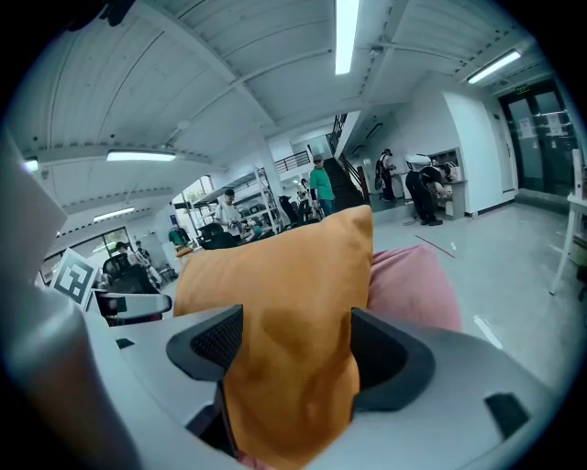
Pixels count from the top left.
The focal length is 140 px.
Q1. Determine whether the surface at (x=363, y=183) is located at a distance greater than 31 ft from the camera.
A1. no

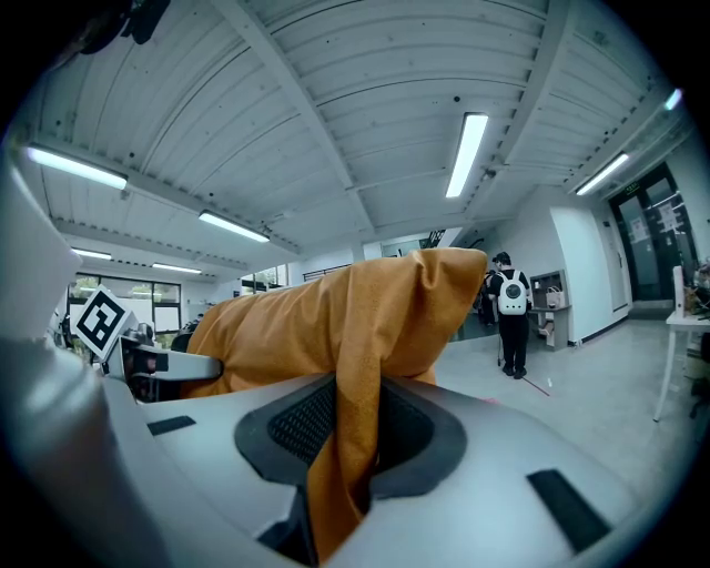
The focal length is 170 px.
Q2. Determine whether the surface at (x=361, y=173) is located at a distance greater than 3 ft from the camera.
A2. yes

